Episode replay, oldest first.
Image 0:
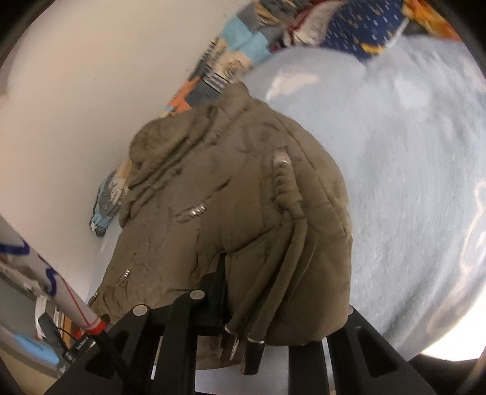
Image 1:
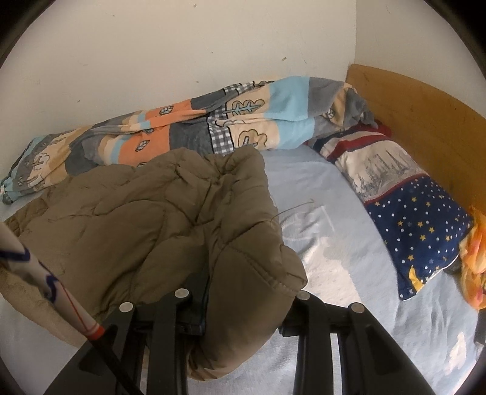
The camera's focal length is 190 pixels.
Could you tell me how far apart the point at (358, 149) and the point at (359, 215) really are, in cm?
26.1
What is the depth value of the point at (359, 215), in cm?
37.2
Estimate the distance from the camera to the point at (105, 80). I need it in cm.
61.5
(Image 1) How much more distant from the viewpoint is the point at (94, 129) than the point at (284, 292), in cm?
38.6
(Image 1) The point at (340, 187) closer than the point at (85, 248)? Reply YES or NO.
NO
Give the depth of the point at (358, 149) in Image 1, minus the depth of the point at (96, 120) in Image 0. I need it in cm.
-47.5
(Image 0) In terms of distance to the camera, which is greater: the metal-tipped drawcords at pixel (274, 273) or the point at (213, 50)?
point at (213, 50)
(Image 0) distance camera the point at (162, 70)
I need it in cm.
86.9
